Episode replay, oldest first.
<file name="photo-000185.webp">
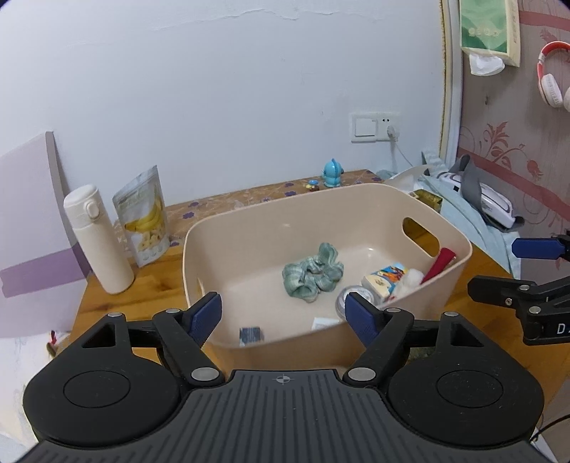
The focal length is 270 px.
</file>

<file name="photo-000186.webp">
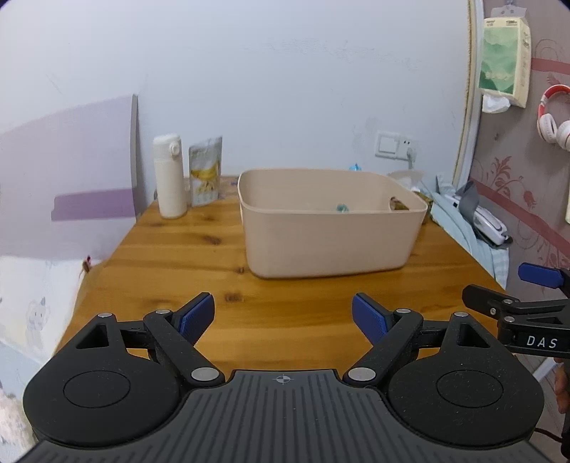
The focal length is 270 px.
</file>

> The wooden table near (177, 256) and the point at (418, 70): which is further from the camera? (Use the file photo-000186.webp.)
the point at (418, 70)
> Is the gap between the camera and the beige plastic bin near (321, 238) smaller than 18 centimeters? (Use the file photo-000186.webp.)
no
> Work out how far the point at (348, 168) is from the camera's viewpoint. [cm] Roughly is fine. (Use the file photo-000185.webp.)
76 centimeters
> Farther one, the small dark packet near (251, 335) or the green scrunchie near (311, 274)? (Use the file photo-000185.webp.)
the green scrunchie
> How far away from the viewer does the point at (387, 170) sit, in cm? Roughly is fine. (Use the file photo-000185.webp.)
80 centimeters
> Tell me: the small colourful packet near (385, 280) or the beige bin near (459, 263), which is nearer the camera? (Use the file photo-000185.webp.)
the beige bin
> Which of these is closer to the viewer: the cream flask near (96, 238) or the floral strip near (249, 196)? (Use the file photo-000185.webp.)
the cream flask
